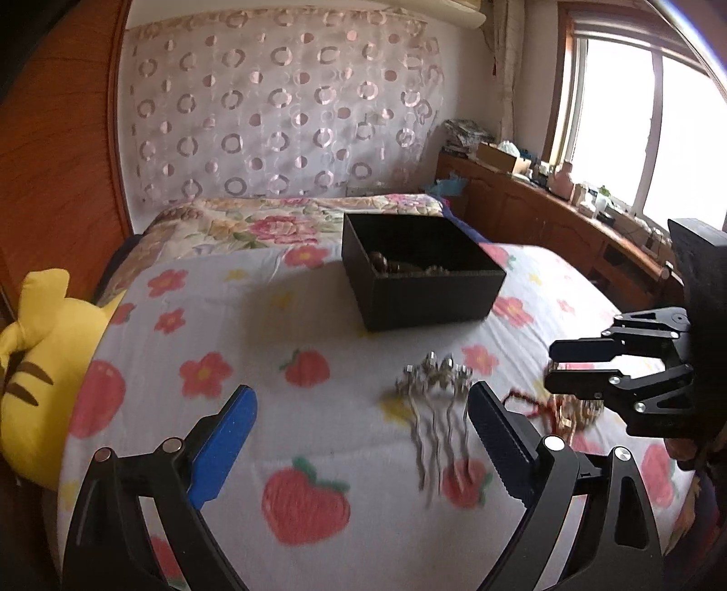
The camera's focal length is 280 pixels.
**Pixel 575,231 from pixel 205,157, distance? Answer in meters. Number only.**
2.28

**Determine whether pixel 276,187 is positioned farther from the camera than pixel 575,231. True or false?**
True

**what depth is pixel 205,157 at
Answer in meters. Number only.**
1.49

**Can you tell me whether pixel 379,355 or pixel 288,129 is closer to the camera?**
pixel 379,355

